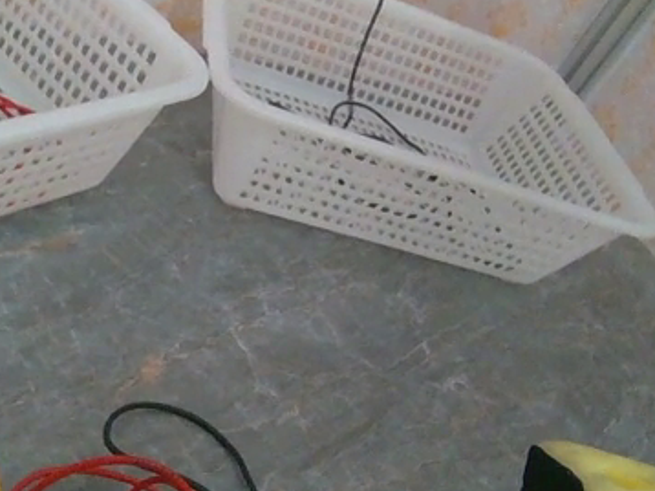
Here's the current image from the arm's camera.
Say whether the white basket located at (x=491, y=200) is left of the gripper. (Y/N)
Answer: N
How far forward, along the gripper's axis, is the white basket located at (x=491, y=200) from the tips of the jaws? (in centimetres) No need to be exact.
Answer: 37 centimetres
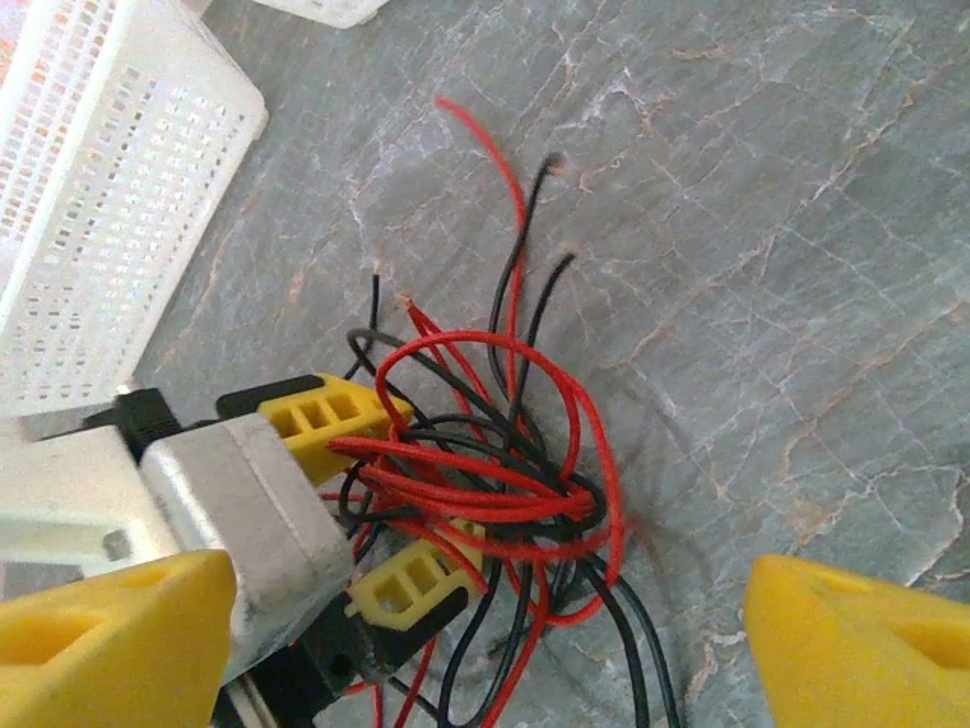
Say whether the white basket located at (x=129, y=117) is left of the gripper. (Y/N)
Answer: Y
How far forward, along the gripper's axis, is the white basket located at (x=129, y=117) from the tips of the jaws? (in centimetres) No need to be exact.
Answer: 29 centimetres
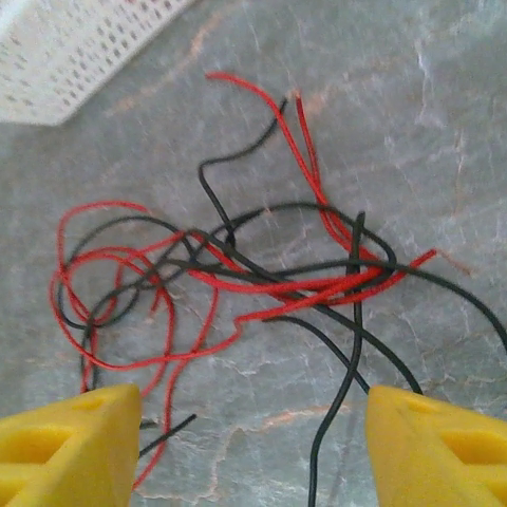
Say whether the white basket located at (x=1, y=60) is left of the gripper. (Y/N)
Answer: Y
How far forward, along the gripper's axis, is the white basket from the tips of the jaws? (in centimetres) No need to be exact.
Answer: 21 centimetres
